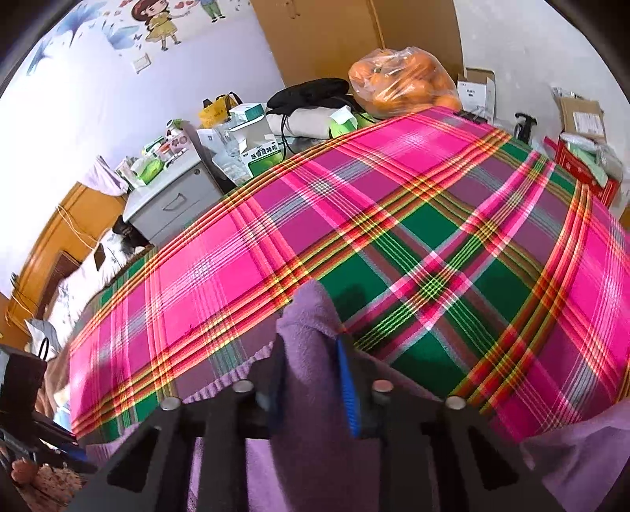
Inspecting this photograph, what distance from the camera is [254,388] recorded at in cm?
7.6

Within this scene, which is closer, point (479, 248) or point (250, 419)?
point (250, 419)

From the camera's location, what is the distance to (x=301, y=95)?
50.9cm

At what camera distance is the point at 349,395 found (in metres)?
0.08

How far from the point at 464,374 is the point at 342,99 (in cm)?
65.8

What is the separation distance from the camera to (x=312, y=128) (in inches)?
20.96

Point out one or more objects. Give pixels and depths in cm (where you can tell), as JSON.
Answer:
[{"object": "grey drawer cabinet", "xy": [173, 201], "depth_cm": 82.8}, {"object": "red box", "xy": [583, 173]}]

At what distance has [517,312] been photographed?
0.11 metres

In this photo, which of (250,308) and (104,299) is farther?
(104,299)

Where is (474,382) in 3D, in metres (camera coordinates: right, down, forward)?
(0.090, 0.059, 0.102)

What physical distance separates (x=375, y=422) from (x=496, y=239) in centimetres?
16.1

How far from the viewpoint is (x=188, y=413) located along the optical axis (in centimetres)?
6.5

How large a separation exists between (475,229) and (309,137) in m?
0.54

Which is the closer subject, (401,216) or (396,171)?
(401,216)

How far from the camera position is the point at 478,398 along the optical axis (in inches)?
3.80

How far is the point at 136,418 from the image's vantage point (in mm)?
145

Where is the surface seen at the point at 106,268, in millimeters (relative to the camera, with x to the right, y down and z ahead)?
(-891, -35, 760)

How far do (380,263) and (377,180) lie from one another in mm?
97
